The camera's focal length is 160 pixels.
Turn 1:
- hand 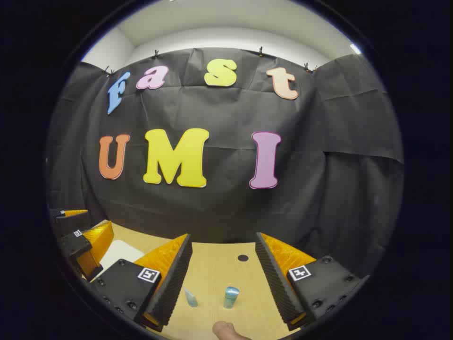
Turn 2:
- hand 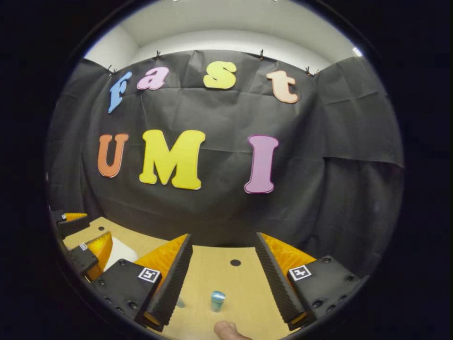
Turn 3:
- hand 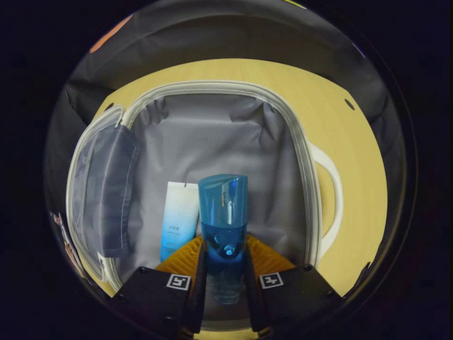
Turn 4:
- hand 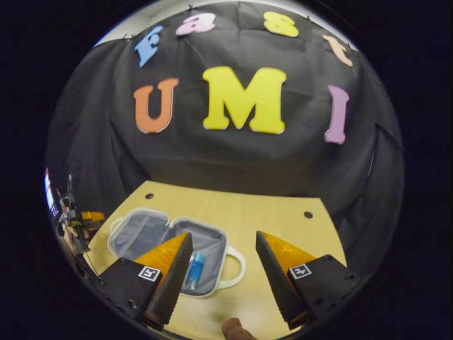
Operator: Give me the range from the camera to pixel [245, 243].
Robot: About 484 mm
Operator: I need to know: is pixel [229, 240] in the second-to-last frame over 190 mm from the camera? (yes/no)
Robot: No
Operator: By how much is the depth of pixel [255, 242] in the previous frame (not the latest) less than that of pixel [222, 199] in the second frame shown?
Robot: 624 mm
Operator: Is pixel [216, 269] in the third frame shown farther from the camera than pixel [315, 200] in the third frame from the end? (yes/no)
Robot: No
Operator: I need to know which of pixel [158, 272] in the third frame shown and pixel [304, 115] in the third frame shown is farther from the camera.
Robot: Pixel [304, 115] in the third frame shown
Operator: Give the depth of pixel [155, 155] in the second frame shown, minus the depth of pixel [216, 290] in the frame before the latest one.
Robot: 626 mm
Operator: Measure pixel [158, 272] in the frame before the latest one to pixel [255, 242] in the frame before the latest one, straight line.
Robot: About 85 mm
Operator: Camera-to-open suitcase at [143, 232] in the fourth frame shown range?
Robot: About 467 mm
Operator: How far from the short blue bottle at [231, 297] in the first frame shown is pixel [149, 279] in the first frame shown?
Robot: About 419 mm
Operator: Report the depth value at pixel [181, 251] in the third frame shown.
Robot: About 102 mm
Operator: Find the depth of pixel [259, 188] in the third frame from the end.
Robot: About 758 mm
